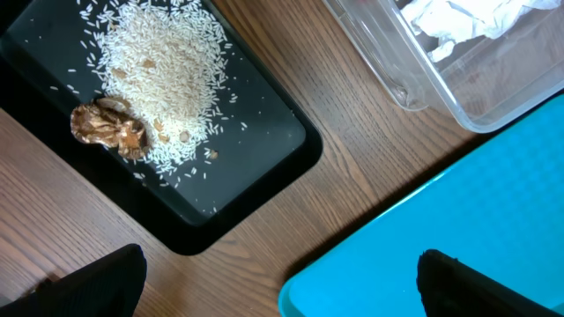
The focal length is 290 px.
| range to the black tray seen at (269,153) from gripper tips | 205mm. |
